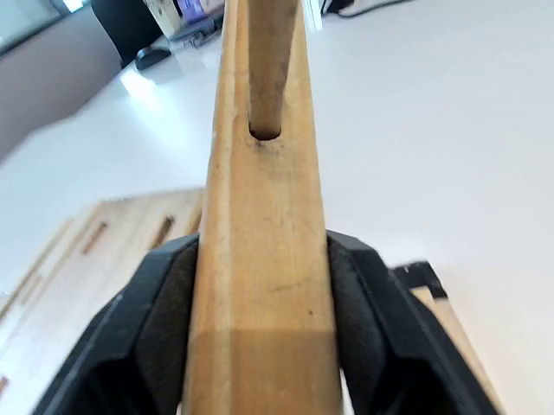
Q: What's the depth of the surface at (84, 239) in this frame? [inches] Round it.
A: 11 in.
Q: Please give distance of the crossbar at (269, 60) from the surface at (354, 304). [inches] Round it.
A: 3 in.
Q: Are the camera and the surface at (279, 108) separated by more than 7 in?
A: No.
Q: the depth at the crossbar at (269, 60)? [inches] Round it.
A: 3 in.
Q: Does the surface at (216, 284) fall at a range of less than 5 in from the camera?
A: Yes.
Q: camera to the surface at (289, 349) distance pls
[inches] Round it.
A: 3 in.
